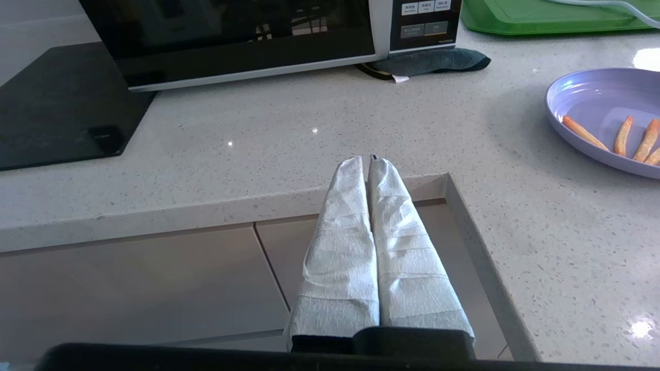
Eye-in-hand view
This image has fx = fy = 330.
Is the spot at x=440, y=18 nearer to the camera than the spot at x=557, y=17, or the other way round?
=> spot at x=440, y=18
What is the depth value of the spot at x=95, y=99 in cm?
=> 53.1
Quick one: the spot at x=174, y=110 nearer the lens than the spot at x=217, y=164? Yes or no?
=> no
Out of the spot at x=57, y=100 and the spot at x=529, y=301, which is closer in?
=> spot at x=529, y=301
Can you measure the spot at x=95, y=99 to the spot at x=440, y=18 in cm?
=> 54.5
